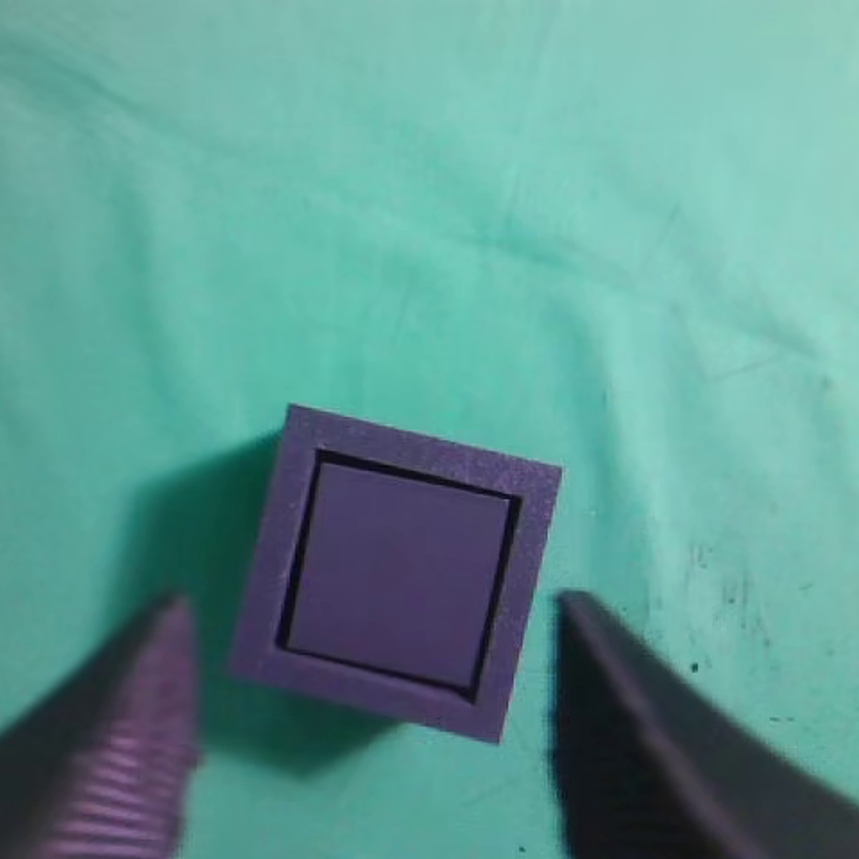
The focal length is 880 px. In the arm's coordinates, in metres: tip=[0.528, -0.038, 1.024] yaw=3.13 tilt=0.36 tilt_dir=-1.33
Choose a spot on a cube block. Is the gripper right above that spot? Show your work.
Cube block: pixel (398, 569)
Spot straight below the gripper: (397, 452)
Error right in the image ≈ 0.000 m
Error up in the image ≈ -0.033 m
Image right, in the arm's axes = (cos(yaw), sin(yaw)) = (cos(3.13), sin(3.13)) = (-1.000, 0.012)
Image up, in the arm's axes = (-sin(yaw), cos(yaw)) = (-0.012, -1.000)
Move = error right * image right + error up * image up = 0.000 * (-1.000, 0.012) + (-0.033) * (-0.012, -1.000) = (0.000, 0.033) m
Target = tip + move = (0.528, -0.038) + (0.000, 0.033) = (0.528, -0.005) m
Distance to move = sqrt(0.000^2 + 0.033^2) = 0.033 m
Lined up (within 0.02 m)? 0.033 >= 0.02, so no
